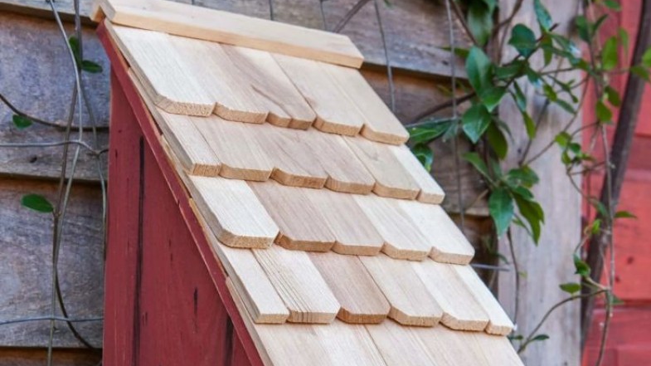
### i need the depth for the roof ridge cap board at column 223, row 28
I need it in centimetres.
The camera is 93.6 centimetres from the roof ridge cap board at column 223, row 28.

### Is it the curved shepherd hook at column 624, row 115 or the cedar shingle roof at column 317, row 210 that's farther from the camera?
The more distant is the curved shepherd hook.

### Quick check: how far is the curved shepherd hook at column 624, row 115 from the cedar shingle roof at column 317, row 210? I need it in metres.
Straight line: 0.405 metres.

